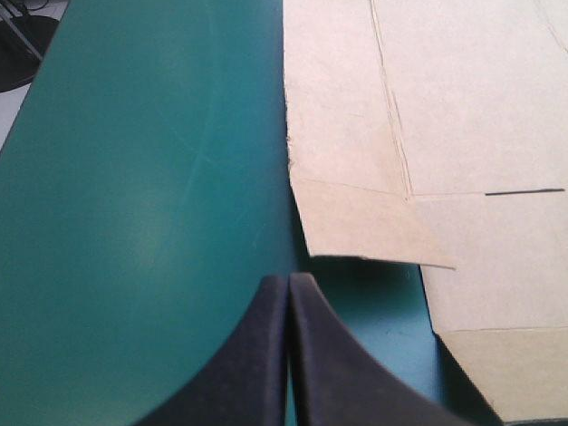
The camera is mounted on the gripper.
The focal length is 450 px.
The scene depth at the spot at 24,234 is 36.5 cm.
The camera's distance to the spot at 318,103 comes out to 39.2 cm.
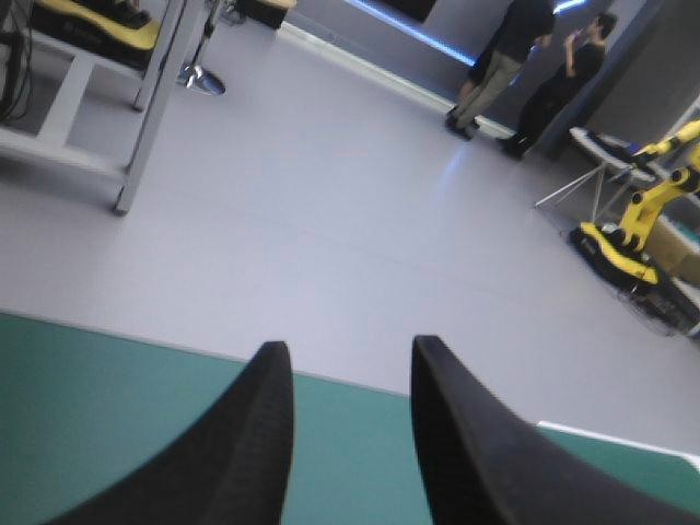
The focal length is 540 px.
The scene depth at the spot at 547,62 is 532.6 cm.
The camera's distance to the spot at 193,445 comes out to 7.7 cm.
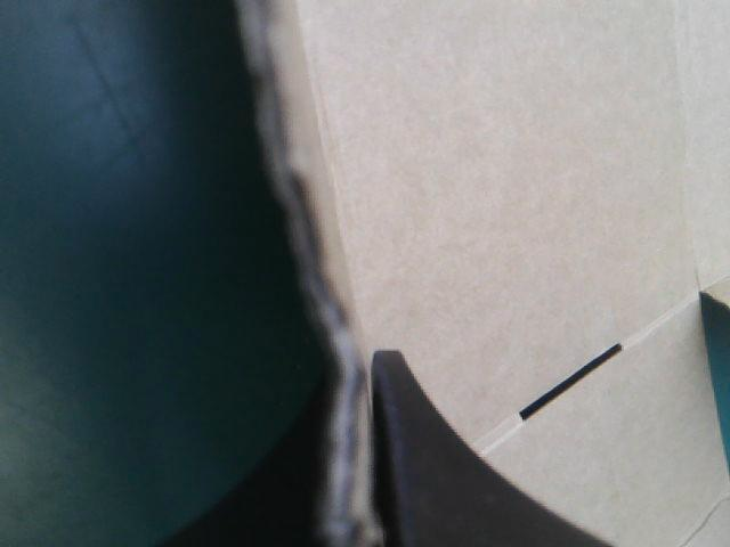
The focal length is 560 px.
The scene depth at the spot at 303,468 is 7.5 cm.
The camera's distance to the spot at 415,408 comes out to 9.1 cm.
